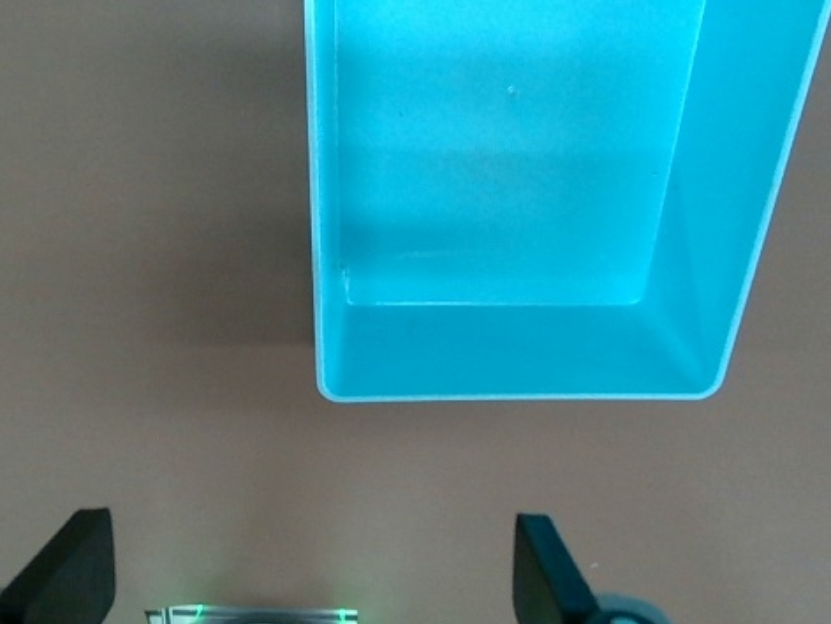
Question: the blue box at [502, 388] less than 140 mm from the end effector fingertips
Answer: no

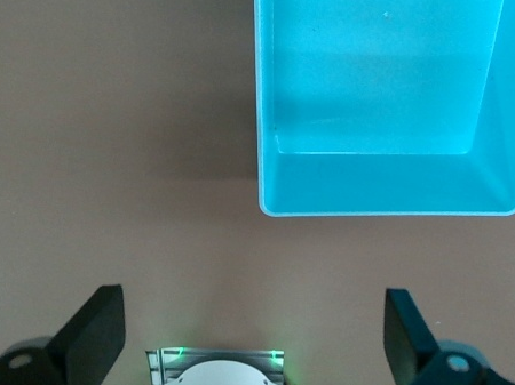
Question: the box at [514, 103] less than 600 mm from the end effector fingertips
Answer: yes

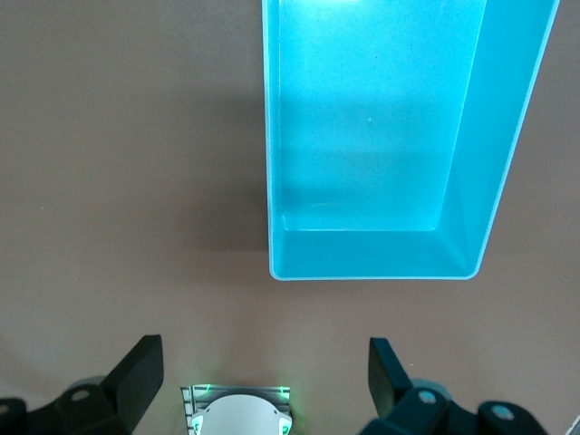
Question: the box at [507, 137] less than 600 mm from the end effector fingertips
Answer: yes

